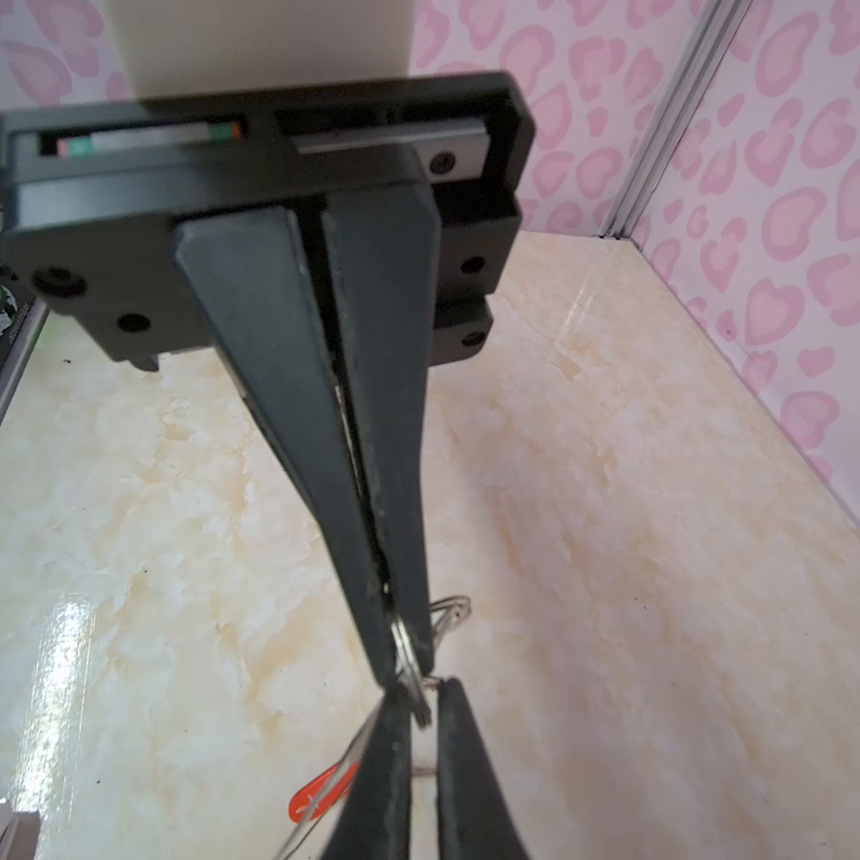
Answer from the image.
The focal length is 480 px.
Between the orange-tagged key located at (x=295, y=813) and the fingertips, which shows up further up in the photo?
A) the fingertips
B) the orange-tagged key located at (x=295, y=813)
A
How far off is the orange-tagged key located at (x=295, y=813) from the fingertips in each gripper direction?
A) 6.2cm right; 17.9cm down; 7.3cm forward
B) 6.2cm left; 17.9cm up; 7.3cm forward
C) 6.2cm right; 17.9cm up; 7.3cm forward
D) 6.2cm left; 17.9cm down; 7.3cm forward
D
